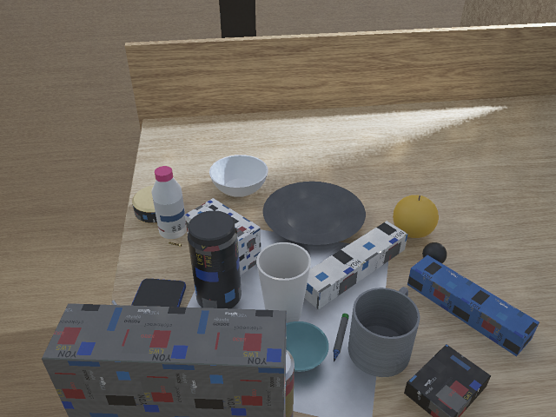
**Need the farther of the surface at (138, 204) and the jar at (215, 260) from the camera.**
the surface at (138, 204)

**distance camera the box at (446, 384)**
~0.665 m

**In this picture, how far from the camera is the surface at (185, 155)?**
~1.153 m

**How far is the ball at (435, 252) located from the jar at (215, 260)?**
~0.372 m

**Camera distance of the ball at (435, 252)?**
~0.849 m

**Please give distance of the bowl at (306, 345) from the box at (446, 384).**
~0.196 m

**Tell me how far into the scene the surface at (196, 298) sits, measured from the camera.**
~0.800 m

